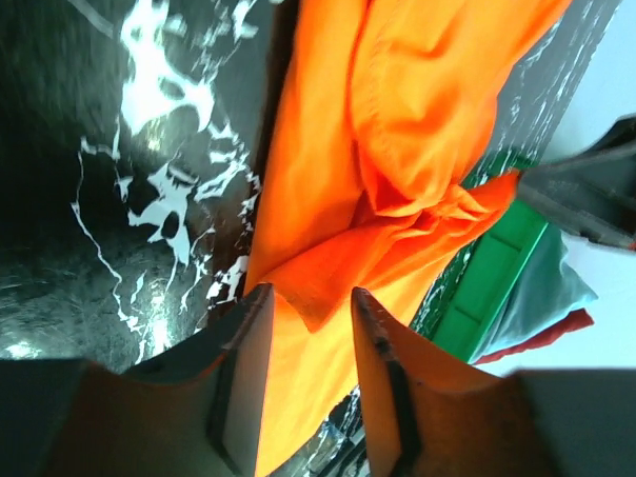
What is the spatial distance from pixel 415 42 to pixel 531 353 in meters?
0.776

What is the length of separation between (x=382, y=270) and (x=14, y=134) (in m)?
0.152

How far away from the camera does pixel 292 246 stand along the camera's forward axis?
0.167 metres

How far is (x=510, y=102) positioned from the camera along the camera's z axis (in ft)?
1.124

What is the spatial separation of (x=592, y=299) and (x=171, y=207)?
635 millimetres

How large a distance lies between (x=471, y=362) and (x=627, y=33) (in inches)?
19.88

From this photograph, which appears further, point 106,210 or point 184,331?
point 184,331

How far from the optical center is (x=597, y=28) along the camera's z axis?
460 millimetres

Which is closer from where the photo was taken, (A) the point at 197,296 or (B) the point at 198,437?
(B) the point at 198,437

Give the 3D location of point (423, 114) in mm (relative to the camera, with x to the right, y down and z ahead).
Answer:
(48, -57, 188)

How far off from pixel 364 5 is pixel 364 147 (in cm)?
5.1

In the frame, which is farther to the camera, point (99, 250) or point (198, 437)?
point (99, 250)

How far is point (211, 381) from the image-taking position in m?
0.066

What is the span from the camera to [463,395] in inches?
1.71

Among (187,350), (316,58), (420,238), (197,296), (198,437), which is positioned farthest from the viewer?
(420,238)

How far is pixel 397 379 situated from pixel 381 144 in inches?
4.68

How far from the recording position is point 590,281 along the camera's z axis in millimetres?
671

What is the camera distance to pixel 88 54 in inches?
3.48

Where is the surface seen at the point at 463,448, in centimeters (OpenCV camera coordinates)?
(1.7, 2.5, 4.9)

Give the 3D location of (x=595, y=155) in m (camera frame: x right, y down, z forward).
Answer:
(0.186, -0.056, 0.272)

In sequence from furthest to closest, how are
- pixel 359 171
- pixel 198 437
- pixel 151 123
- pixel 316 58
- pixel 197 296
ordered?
pixel 359 171, pixel 197 296, pixel 316 58, pixel 151 123, pixel 198 437

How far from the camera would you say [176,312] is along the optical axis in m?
0.152

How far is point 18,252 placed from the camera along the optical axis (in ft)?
0.320
